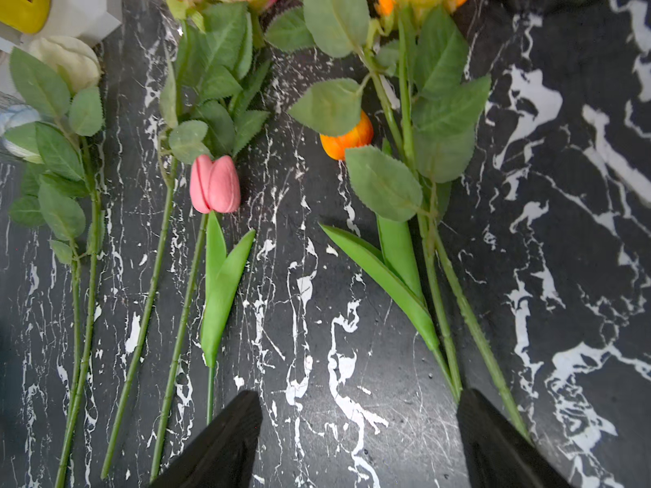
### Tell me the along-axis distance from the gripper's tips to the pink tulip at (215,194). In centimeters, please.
14.7 centimeters

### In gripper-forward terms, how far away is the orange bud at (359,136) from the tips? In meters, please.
0.127 meters

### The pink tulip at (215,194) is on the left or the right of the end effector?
left

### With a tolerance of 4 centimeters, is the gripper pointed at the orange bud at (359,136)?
no

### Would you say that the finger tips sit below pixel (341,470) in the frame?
no

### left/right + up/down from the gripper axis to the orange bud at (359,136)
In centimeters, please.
0.6 centimeters to the left; 6.9 centimeters up

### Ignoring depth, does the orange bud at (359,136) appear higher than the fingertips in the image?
yes

